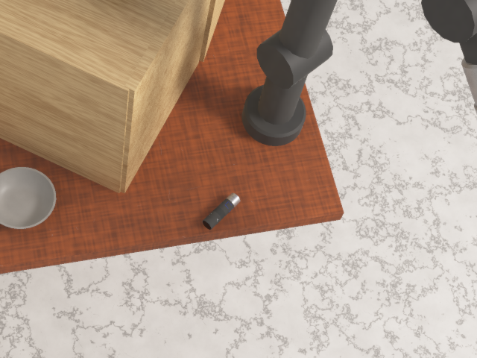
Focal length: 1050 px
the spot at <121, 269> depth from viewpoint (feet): 7.8
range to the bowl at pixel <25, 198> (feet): 5.0
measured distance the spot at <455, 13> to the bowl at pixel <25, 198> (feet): 2.3
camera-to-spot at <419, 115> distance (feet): 8.8
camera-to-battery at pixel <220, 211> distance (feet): 5.1
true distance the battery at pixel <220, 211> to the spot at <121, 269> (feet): 2.9
